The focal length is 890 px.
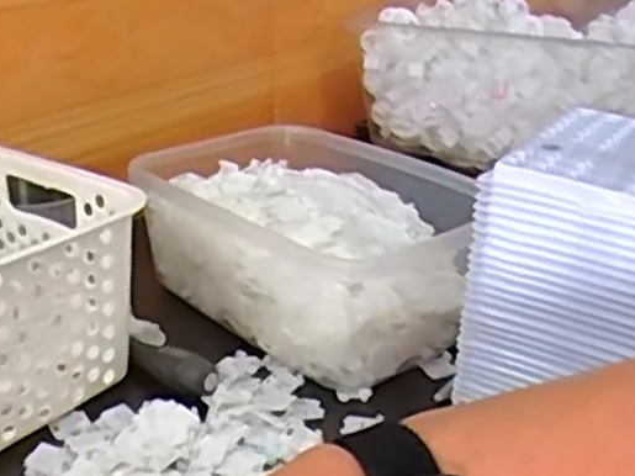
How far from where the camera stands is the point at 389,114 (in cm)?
87.4

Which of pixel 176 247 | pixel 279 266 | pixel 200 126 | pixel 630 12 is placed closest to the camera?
pixel 279 266

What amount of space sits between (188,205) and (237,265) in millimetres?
53

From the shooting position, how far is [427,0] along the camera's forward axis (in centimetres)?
99.5

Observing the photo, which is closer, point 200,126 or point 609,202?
point 609,202

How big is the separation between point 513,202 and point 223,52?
0.431m

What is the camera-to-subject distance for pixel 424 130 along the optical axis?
863mm

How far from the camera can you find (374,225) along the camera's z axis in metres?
0.575

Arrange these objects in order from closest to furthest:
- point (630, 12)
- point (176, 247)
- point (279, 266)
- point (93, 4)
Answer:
point (279, 266), point (176, 247), point (93, 4), point (630, 12)

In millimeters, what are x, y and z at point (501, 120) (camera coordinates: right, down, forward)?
(168, -108, 812)

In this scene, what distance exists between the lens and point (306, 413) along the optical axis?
489 millimetres

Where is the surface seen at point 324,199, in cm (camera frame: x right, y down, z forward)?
(0.5, -2.6, 59.1)

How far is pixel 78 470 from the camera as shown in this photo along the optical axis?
43.9 centimetres

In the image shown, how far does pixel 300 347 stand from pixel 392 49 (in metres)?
0.413

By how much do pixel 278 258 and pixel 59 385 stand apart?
139mm

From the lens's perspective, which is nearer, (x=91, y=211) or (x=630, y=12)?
(x=91, y=211)

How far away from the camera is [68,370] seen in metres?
0.481

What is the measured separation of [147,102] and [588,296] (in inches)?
17.67

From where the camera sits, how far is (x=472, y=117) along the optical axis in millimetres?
825

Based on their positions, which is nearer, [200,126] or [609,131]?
[609,131]

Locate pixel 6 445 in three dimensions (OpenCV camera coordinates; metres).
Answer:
(-0.162, 0.108, 0.458)

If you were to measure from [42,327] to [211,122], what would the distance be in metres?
0.407

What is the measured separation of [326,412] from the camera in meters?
0.497
